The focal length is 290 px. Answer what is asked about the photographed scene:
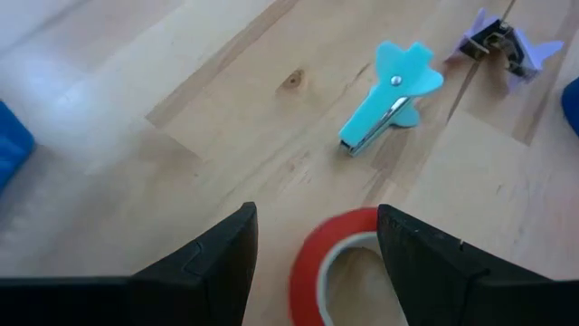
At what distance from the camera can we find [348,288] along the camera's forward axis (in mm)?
132

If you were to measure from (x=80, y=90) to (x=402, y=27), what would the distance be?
0.659 feet

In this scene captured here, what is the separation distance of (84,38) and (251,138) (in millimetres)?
123

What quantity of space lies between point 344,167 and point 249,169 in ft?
0.162

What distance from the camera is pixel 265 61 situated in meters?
0.178

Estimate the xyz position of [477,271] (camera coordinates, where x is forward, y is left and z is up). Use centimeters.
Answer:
(6.1, -3.9, -2.2)

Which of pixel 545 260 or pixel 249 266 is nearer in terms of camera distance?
pixel 249 266

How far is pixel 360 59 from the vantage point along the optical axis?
7.18 inches

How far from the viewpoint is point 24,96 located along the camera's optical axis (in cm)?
15.8

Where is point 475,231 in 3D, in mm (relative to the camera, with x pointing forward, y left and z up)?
(143, -90, -32)

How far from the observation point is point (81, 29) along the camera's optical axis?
0.178 m

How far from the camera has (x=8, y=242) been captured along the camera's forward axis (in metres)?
0.128

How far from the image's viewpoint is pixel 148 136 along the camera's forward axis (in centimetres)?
15.3

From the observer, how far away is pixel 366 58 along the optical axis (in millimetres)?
183

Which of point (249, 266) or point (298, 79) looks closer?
point (249, 266)

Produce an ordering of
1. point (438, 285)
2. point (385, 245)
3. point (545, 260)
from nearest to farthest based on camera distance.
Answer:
point (438, 285) < point (385, 245) < point (545, 260)

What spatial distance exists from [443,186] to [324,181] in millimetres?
63

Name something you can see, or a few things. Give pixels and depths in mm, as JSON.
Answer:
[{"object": "turquoise claw-shaped staple remover", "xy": [387, 98], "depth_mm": 136}, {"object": "lilac staple remover", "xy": [503, 43], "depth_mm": 176}]
